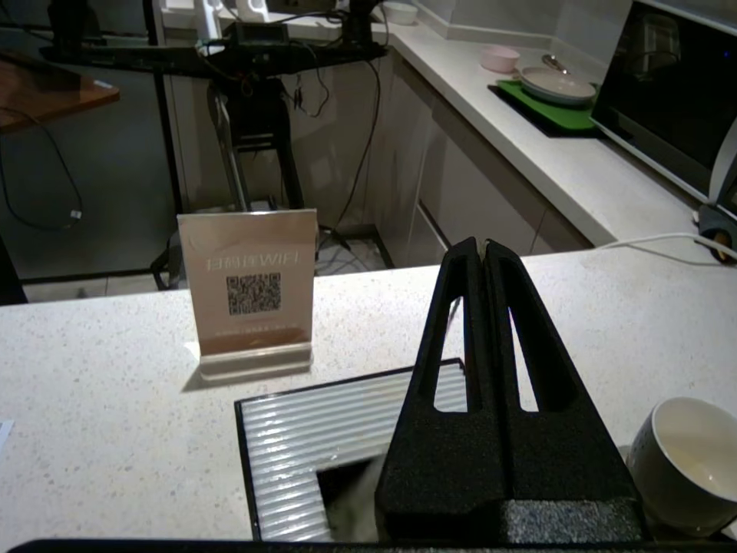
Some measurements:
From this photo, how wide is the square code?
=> Approximately 4.4 cm.
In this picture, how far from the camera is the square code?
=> Approximately 42.5 cm.
